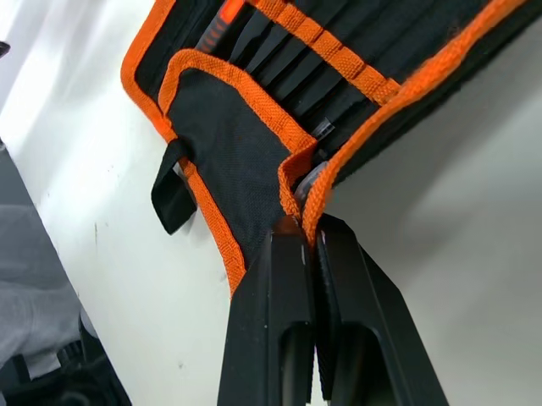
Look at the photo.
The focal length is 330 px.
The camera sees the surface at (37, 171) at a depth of 31.4 cm.
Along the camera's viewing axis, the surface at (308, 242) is 7.8 cm out.
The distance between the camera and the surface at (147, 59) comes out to 19.8 cm.
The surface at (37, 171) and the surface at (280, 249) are 33.4 cm apart.
